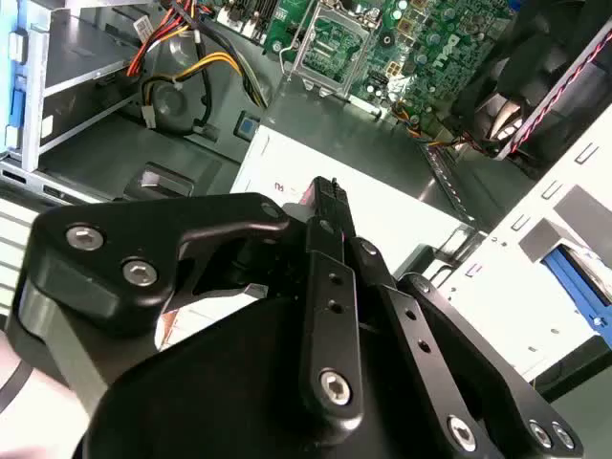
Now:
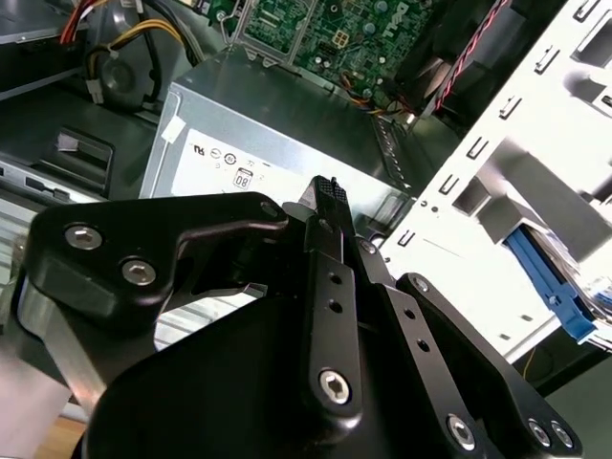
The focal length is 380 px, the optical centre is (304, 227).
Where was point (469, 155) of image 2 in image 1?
[543, 196]
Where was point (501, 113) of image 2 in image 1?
[577, 158]
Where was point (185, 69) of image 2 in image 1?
[238, 96]
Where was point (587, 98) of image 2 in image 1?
out of view
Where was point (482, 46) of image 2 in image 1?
[563, 97]
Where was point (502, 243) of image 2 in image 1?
[540, 262]
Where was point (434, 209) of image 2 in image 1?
[503, 245]
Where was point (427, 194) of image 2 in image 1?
[499, 231]
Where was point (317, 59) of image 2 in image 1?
[369, 88]
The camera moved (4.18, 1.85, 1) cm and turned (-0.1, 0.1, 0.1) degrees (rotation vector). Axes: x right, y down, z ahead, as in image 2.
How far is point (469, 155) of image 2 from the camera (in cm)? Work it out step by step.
Same point in image 1: (543, 196)
Lens distortion: small
Corrected for the turn = (543, 196) rotated by (0.1, -0.1, -0.1) degrees = (542, 195)
Shift in x = 542 - 469 = 73 px
Pixels from centre = 542 - 304 = 238 px
Depth = (focal length · move right - pixels from centre · move ahead) / shift = (380 · 4.18 - 238 · 1) / 73 = (1588.4 - 238) / 73 = 1350.4 / 73 = 18.5 cm
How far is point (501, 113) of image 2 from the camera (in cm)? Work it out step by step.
Same point in image 1: (577, 158)
Lens distortion: small
Corrected for the turn = (577, 158) rotated by (0.1, -0.1, -0.1) degrees = (576, 157)
Shift in x = 576 - 501 = 75 px
Pixels from centre = 576 - 304 = 272 px
Depth = (focal length · move right - pixels from centre · move ahead) / shift = (380 · 4.18 - 272 · 1) / 75 = (1588.4 - 272) / 75 = 1316.4 / 75 = 17.6 cm
